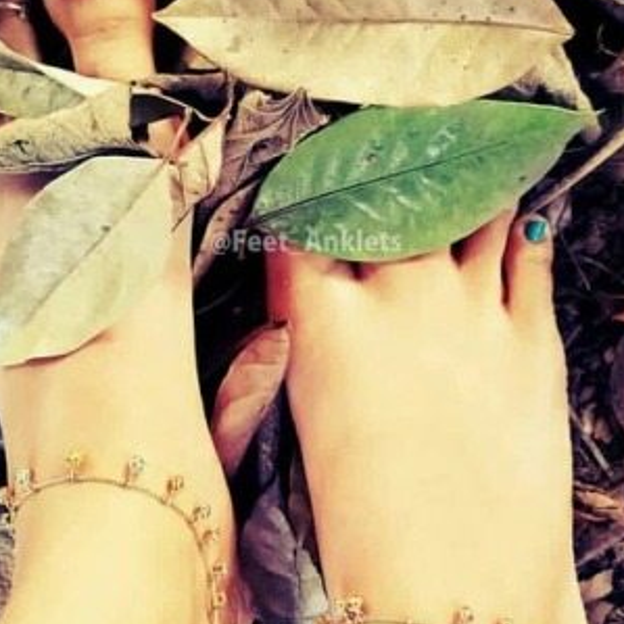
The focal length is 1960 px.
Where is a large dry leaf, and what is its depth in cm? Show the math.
Location: (376, 21)
Endpoints: (159, 21), (560, 17)
Apparent span = √((560 − 159)² + (21 − 17)²) = 401 px
Real span ≈ 10.3 cm
Depth = focal length × real span / apparent span = 1960 × 10.3 / 401 = 50.3 cm
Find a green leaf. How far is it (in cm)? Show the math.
Location: (410, 176)
Endpoints: (251, 222), (589, 117)
Apparent span = √((589 − 251)² + (222 − 117)²) = 354 px
Real span ≈ 9.6 cm
Depth = focal length × real span / apparent span = 1960 × 9.6 / 354 = 53.2 cm
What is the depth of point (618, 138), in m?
0.540
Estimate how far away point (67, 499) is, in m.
0.550
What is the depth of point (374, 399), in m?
0.575
